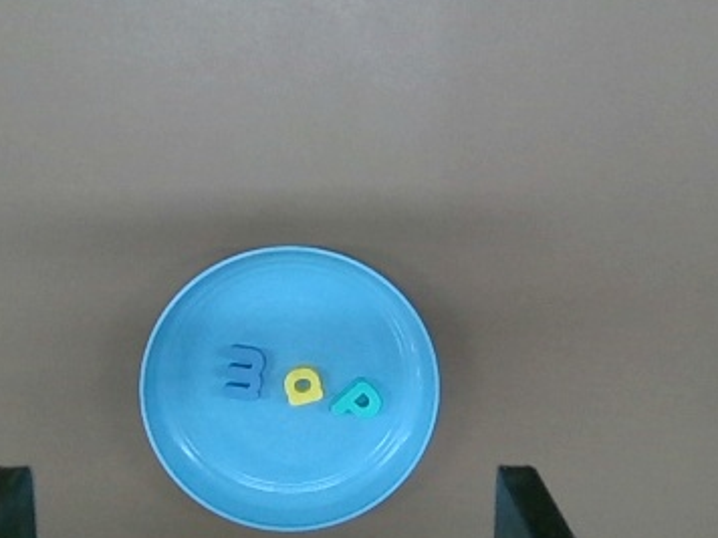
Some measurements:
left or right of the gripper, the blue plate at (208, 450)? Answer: Left.
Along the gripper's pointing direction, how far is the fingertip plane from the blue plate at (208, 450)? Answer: ~36cm.
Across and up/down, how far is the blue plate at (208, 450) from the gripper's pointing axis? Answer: Left: 6cm, down: 15cm.
